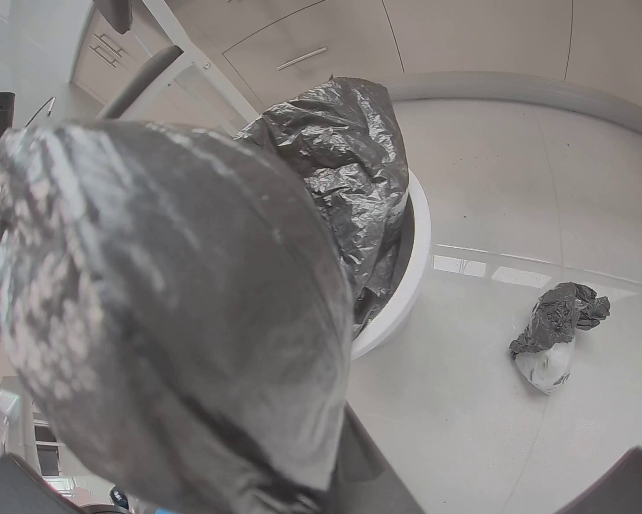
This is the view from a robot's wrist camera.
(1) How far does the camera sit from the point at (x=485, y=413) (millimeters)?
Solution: 246 millimetres
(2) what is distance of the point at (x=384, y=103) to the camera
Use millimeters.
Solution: 161 millimetres
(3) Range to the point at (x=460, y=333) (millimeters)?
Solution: 313 millimetres
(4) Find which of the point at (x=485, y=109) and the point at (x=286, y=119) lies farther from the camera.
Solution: The point at (x=485, y=109)
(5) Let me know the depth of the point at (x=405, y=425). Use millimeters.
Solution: 288 millimetres
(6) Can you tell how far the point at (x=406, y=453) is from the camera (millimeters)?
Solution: 266 millimetres
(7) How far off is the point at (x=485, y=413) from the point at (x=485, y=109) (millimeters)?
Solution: 664 millimetres
